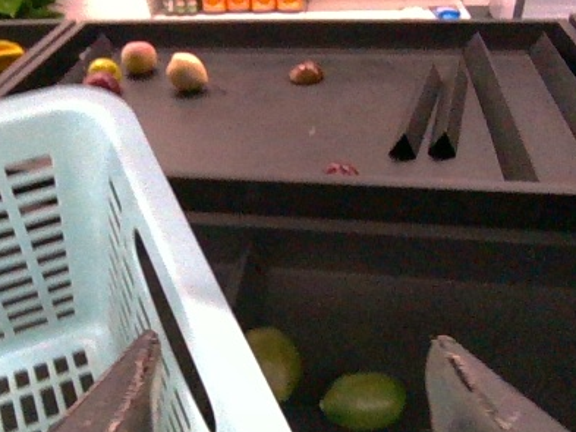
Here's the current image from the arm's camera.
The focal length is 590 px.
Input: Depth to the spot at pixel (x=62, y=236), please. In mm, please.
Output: 369 mm
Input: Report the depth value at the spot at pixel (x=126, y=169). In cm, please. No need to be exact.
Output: 28 cm
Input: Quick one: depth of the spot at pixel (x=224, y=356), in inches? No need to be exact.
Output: 9 in
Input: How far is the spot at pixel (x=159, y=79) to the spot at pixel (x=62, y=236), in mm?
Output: 1032 mm
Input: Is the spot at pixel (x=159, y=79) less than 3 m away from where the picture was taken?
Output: Yes
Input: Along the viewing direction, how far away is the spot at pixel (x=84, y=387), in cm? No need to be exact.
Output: 40 cm
